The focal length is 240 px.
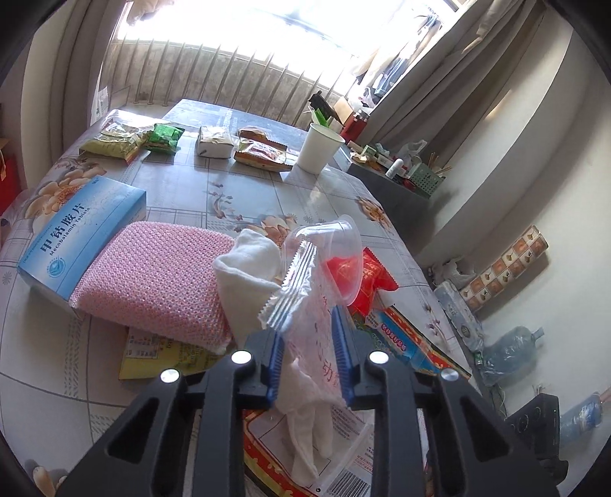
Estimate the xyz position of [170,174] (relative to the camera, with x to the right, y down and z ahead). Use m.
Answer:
(-0.177, -0.109, 0.259)

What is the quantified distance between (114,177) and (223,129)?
0.674 ft

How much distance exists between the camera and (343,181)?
483mm

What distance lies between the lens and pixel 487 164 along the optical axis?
0.912 metres

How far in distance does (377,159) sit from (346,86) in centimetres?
124.0

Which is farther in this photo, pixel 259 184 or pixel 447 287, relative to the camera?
pixel 447 287

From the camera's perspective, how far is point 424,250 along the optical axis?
4.309 feet

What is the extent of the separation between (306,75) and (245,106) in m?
0.594

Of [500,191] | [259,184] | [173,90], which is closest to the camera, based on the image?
[259,184]

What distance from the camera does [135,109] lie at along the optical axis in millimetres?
1213

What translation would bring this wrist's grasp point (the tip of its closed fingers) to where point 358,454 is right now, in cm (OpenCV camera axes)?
(4.4, 12.8, 1.1)

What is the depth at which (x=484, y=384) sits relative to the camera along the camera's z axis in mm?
1004

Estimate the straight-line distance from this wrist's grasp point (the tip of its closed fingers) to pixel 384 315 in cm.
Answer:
16.6

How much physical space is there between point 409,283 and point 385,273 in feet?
0.292

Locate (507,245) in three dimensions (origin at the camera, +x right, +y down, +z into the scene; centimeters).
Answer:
(144.1, -8.9, 121.6)

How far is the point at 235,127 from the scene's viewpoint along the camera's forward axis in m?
0.566

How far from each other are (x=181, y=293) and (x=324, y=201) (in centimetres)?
30.6

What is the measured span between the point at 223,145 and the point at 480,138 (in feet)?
4.537

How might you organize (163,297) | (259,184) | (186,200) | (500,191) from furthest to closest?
(500,191) → (259,184) → (186,200) → (163,297)

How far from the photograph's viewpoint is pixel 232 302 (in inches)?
4.65

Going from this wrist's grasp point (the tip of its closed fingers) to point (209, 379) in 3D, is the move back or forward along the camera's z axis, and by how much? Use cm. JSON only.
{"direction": "back", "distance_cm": 6.7}

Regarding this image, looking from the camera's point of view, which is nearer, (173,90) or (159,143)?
(159,143)

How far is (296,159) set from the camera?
45.3 centimetres

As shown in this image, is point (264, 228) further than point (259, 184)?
No

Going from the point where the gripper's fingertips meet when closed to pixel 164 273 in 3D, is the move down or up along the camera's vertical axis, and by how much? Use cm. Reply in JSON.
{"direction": "up", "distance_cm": 2.6}

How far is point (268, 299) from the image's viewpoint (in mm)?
117

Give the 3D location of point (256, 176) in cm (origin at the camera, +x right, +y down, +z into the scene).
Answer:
(-7.5, -12.6, 34.3)
